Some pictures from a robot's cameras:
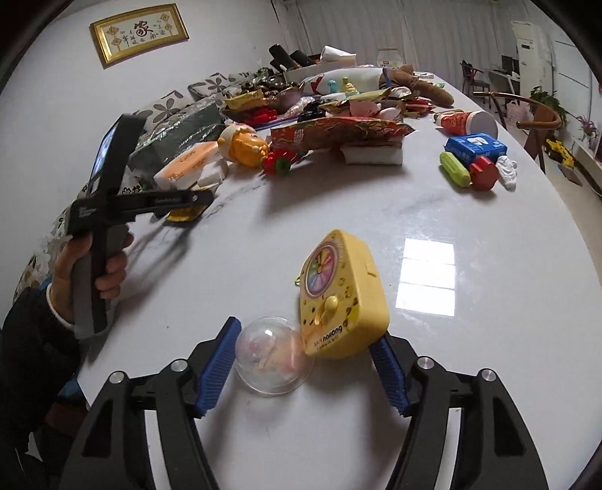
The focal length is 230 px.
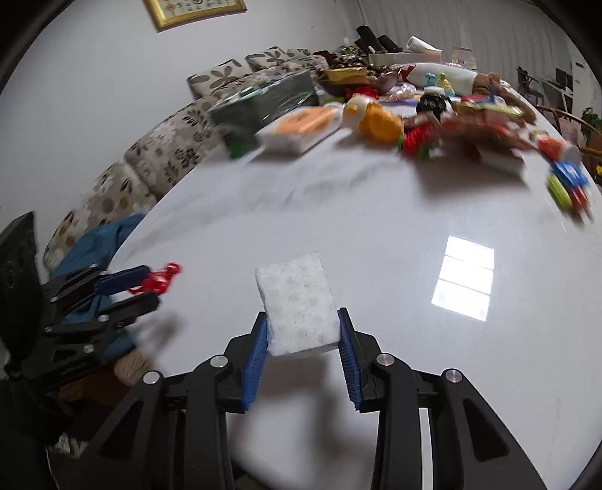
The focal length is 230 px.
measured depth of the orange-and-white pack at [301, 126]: 11.7 in
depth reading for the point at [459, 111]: 8.2 in
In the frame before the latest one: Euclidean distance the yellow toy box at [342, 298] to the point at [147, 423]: 6.5 in
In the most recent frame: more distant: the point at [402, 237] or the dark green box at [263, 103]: the dark green box at [263, 103]
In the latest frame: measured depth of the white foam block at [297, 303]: 4.4 in
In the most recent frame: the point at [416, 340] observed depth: 5.0 in
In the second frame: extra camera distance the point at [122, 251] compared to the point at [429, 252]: 6.5 in
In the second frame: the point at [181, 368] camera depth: 6.3 in
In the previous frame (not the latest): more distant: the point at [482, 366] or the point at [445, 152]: the point at [445, 152]
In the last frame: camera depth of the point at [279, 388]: 5.2 in
